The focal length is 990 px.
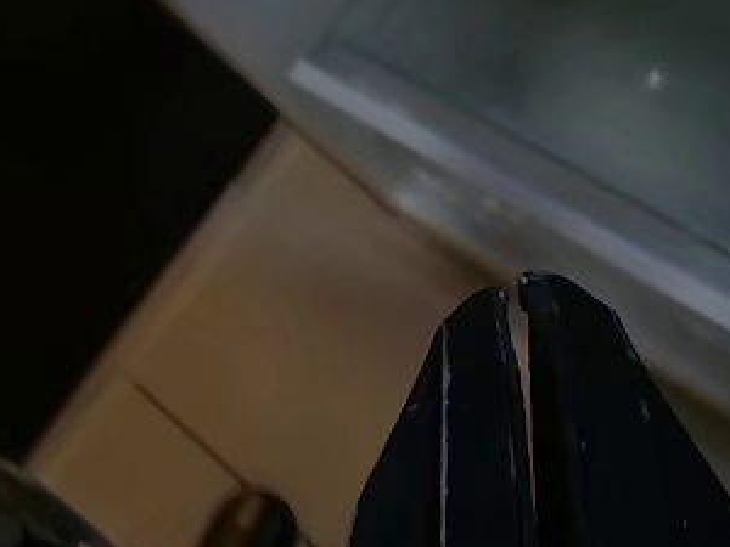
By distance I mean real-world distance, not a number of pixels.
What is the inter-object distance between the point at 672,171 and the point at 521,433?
351 millimetres

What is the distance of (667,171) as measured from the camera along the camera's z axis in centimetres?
41.0

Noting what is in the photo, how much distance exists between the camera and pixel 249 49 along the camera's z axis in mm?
433

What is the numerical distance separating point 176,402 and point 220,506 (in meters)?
0.092

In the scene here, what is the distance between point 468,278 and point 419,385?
2.276ft

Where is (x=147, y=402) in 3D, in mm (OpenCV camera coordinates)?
(-180, 104, 857)

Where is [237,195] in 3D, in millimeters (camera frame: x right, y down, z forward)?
(-108, -68, 853)

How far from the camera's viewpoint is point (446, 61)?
0.443 meters

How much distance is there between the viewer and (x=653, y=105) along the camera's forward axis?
0.414 metres

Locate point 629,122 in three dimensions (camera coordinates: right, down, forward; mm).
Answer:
(115, -65, 417)

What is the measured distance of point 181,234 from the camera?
2.833 feet

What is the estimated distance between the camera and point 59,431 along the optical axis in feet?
2.873

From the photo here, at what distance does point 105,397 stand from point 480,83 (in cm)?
54.1

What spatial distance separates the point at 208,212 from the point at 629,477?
0.801 meters

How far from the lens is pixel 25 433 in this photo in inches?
35.12

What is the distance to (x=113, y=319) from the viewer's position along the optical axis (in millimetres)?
870

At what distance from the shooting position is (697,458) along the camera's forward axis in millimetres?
80
